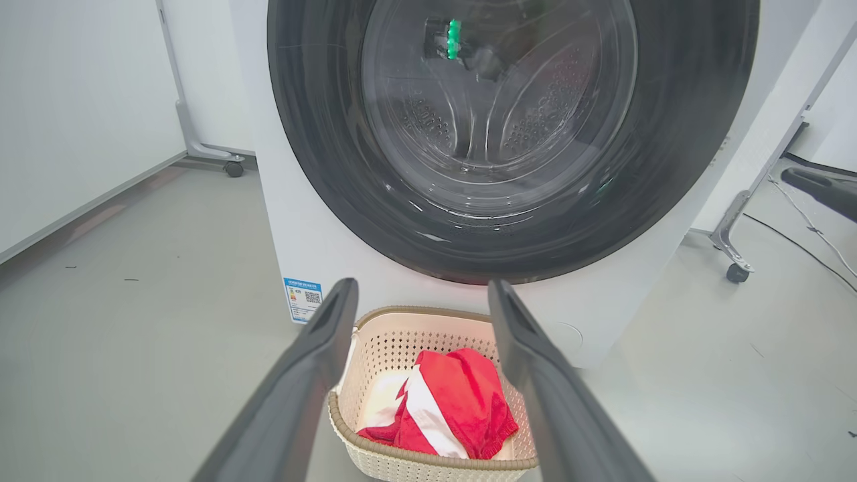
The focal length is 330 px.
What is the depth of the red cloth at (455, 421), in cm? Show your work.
Physical size: about 14.2 cm
Opposite edges: (405, 382), (495, 453)
Size in pixels = sqrt((495 - 405)^2 + (453 - 382)^2) = 115 px
Distance from the camera = focal length * physical size / size in pixels = 330 * 14.2 / 115 = 40.7 cm
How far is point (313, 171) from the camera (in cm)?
40.0
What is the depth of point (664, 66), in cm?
29.6
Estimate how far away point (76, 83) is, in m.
0.689
